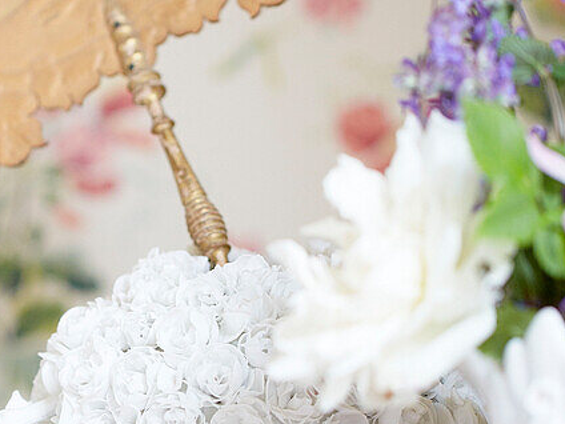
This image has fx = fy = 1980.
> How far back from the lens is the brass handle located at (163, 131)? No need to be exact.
0.80 m
